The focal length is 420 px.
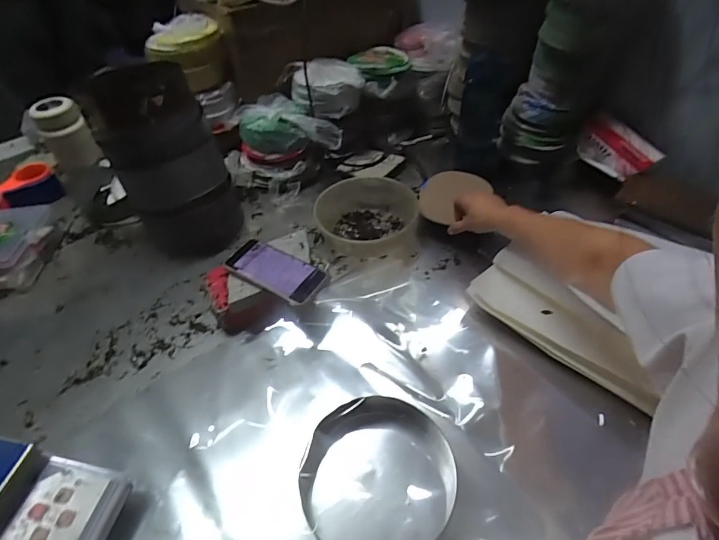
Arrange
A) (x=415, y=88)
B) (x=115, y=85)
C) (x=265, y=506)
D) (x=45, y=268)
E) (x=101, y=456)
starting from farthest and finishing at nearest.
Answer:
(x=415, y=88), (x=45, y=268), (x=115, y=85), (x=101, y=456), (x=265, y=506)

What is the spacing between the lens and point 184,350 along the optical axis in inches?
26.86

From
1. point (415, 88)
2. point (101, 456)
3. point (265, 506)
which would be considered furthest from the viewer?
point (415, 88)

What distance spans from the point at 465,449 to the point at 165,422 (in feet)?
1.411

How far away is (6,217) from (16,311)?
233 mm

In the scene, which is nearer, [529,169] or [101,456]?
[101,456]

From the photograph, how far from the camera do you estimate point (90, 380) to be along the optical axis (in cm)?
65.9

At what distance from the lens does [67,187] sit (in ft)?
3.380

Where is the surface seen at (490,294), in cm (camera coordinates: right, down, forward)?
(21.2, 4.0, 67.2)

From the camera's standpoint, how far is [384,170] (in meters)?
0.961

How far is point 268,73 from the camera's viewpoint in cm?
93.7

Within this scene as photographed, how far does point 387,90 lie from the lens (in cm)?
96.1

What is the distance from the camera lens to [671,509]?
247 millimetres

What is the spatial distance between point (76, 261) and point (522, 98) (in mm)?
973

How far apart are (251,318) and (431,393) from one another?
1.032ft

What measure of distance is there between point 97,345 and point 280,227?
1.374ft

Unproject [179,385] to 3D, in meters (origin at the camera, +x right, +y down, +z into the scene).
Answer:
(-0.278, 0.179, 0.642)

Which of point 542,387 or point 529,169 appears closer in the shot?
point 542,387

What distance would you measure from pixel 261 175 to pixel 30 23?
1.073 metres

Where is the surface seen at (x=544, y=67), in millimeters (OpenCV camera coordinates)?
(353, -386, 796)

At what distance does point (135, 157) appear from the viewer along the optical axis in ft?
2.344

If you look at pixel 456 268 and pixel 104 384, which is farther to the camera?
pixel 456 268

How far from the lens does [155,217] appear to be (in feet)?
2.585
